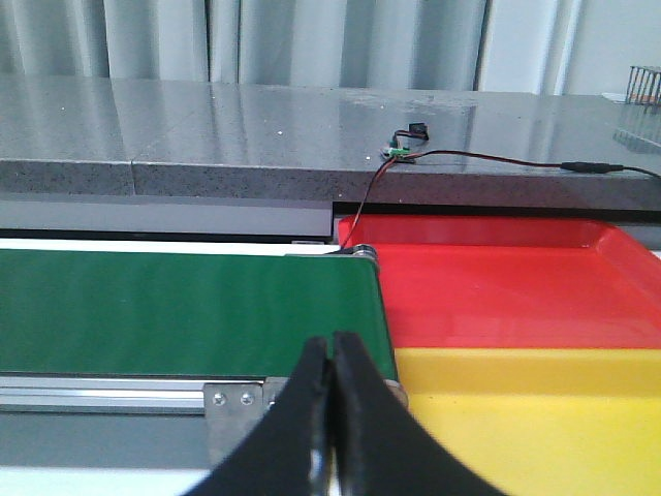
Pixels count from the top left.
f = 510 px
**Question:** tool tip to the yellow tray at pixel 554,423, distance please
[A] 3.1 inches [B] 7.5 inches [C] 4.8 inches [D] 11.7 inches
**Answer:** [D] 11.7 inches

**Question:** Looking at the image, how far left or right of the fingertips is the red tray at pixel 469,281?
[A] 5.6 inches right [B] 5.6 inches left
**Answer:** [A] 5.6 inches right

